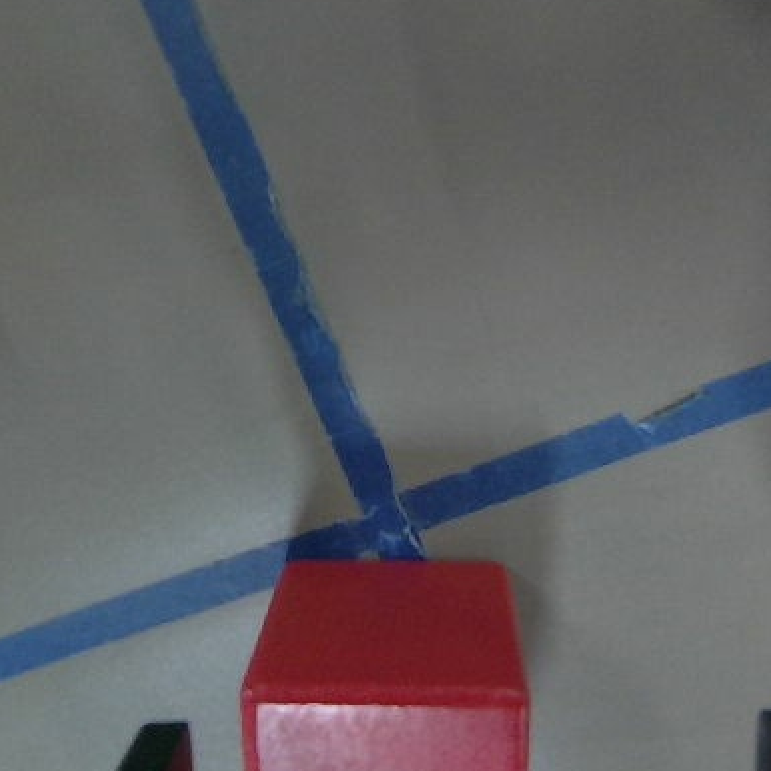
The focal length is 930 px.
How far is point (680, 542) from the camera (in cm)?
20.0
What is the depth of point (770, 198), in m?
0.179
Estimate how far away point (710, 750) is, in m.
0.214
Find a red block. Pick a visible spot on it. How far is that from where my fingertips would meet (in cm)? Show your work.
Where the fingertips would meet: pixel (467, 736), depth: about 16.0 cm
Red block: pixel (384, 700), depth: about 15.9 cm
Forward = object depth - fingertip depth = 15.9 - 16.0 = -0.1 cm
Right of the fingertips: about -1.4 cm
Down from the fingertips: about -0.6 cm
Distance = sqrt(forward^2 + right^2 + down^2) = sqrt((-0.1)^2 + (-1.4)^2 + (-0.6)^2) = 1.5 cm
